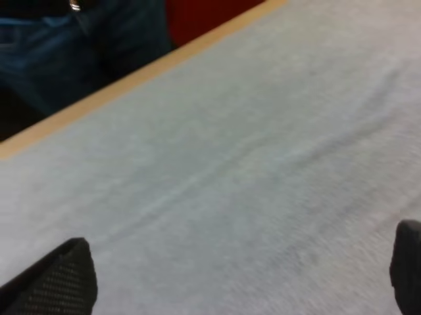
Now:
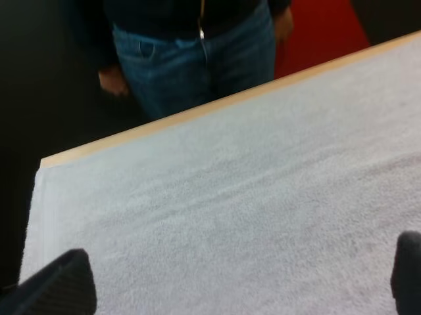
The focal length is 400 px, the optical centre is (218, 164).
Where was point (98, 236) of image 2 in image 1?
out of view
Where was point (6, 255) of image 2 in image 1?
out of view
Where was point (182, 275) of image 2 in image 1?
out of view
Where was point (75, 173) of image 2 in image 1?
out of view
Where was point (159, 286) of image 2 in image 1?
out of view
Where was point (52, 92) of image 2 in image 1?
out of view
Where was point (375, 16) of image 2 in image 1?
out of view
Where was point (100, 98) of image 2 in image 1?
out of view
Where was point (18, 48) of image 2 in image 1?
out of view
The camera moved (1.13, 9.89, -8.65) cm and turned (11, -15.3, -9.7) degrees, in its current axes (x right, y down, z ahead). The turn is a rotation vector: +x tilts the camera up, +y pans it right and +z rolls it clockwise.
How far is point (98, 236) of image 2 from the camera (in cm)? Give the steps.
Same point in image 1: out of view, so can't triangulate
Depth by eye ~ 50.9 cm
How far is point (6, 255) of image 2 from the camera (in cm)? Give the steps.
Same point in image 1: out of view, so can't triangulate
Depth by eye ~ 130.8 cm
